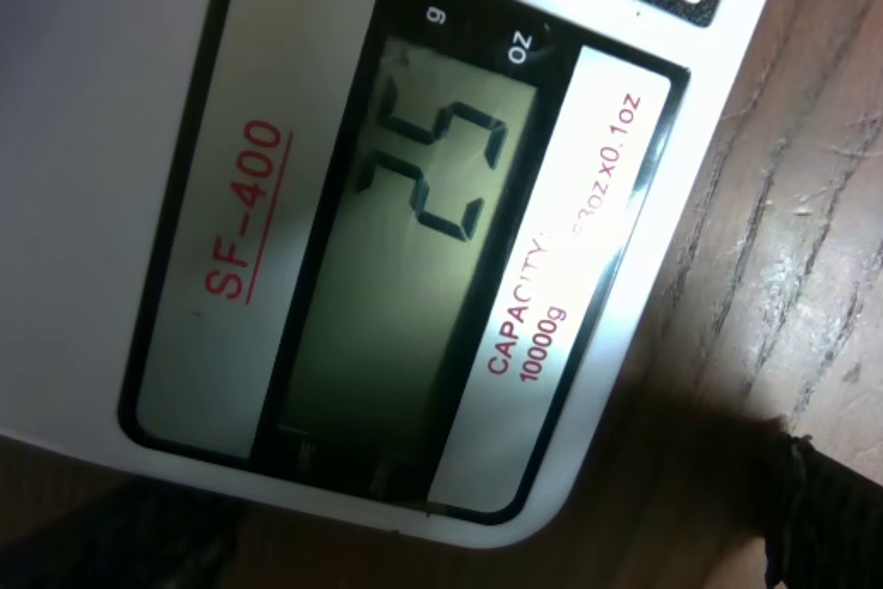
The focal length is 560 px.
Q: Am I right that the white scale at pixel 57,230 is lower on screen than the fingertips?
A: No.
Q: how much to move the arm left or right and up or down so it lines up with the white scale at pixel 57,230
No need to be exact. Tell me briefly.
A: 0.05 meters left and 0.05 meters up.
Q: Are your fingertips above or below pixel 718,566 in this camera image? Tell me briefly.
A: In the camera image, the fingertips are above pixel 718,566.
